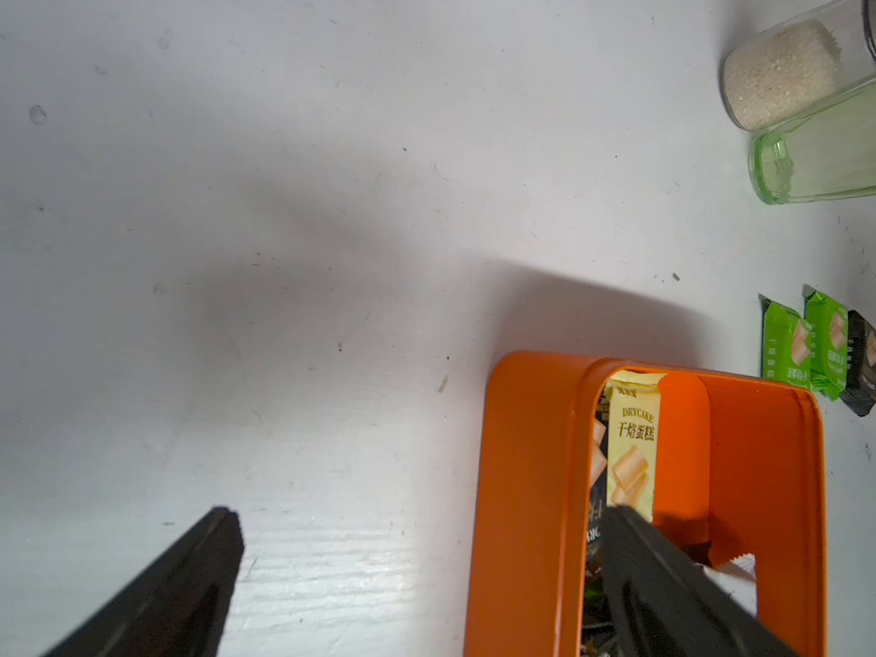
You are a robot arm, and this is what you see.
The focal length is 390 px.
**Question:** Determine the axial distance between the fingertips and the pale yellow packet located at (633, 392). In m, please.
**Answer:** 0.104 metres

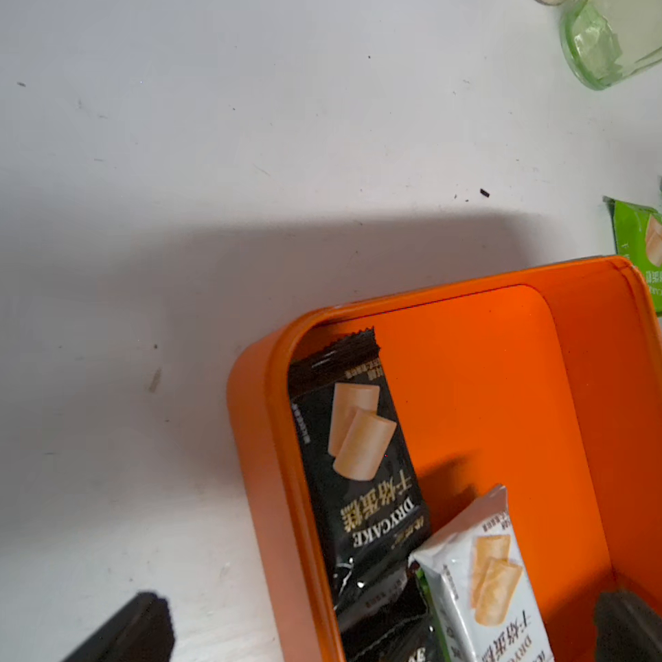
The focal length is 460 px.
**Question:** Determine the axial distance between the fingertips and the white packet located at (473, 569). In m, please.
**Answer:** 0.059 metres

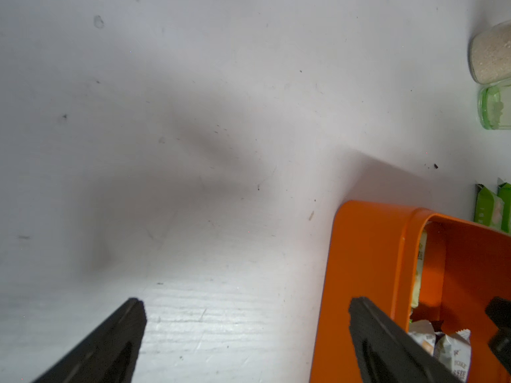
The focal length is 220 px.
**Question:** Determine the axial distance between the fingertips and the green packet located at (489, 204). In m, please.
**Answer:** 0.181 metres

